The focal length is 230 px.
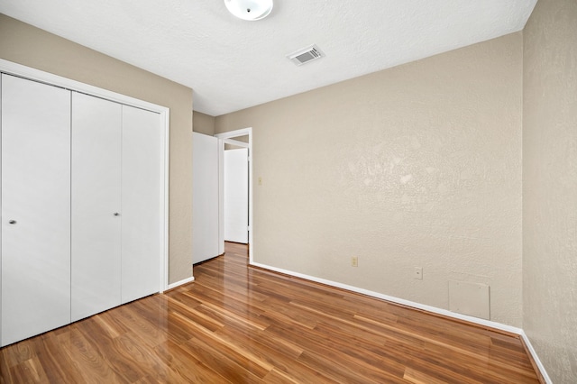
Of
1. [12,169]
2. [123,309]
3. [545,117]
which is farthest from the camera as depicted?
[123,309]

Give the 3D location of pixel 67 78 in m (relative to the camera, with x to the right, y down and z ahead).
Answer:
(-2.00, -1.02, 2.07)

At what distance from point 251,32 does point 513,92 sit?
7.54 feet

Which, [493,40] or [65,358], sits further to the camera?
[493,40]

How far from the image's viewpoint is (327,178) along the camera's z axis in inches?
119

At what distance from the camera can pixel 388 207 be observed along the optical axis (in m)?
2.57

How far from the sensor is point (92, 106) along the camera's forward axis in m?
2.24

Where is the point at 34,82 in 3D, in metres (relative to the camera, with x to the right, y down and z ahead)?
(-2.14, -0.92, 1.93)

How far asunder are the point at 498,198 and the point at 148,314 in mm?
3465

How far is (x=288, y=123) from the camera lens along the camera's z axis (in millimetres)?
3367

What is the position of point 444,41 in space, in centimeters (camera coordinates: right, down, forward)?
(142, -137, 210)

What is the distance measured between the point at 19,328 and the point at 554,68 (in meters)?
4.24

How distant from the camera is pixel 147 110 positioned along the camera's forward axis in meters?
2.67

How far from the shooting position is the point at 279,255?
3.48 m

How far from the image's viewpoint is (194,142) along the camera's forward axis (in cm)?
375

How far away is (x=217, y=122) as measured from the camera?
429cm

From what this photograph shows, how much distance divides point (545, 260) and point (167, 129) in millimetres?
3626

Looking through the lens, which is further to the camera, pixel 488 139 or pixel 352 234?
pixel 352 234

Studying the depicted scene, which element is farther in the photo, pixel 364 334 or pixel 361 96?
pixel 361 96

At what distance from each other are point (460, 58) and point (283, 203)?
257cm

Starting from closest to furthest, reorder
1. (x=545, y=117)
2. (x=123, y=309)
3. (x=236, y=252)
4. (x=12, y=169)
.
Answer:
(x=545, y=117) → (x=12, y=169) → (x=123, y=309) → (x=236, y=252)

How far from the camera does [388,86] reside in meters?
2.56

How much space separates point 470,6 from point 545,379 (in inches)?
101
